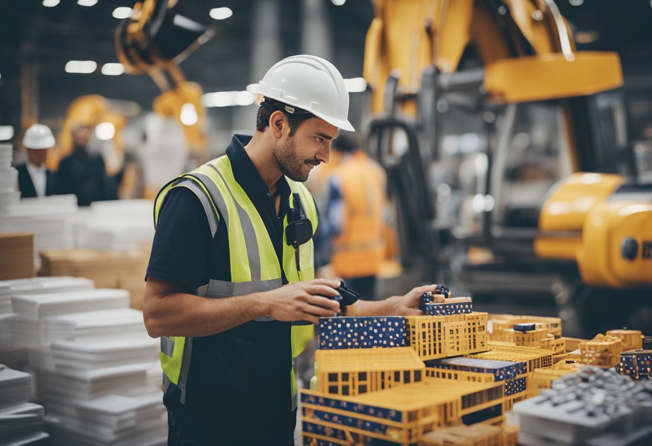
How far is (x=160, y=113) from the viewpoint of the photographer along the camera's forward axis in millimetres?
10914

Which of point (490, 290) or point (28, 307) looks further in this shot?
point (490, 290)

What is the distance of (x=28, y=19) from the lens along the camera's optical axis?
11312 mm

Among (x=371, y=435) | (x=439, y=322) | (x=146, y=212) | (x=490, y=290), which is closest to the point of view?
(x=371, y=435)

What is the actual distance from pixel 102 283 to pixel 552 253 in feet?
13.1

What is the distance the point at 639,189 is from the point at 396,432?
4478 mm

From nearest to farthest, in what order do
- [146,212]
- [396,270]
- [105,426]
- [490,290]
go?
[105,426], [146,212], [490,290], [396,270]

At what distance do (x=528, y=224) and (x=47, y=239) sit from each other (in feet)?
15.5

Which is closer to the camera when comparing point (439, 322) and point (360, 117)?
point (439, 322)

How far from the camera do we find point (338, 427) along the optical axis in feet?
6.40

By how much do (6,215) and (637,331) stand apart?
12.4 ft

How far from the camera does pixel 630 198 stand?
17.0 feet

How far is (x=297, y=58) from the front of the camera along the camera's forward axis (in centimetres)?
251

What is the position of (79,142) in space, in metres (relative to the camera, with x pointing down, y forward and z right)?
(-0.96, 7.58, -2.93)

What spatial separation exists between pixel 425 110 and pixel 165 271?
4.34 metres

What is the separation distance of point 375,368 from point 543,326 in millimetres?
1065

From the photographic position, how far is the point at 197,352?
236 cm

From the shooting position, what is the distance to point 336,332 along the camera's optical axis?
7.22 feet

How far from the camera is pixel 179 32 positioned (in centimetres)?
525

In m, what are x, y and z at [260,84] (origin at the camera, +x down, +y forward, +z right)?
(-0.54, 2.48, -0.25)

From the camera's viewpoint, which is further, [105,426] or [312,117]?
[105,426]

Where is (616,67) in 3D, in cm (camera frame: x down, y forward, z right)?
(-141, 579, 264)

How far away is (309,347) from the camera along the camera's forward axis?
694cm
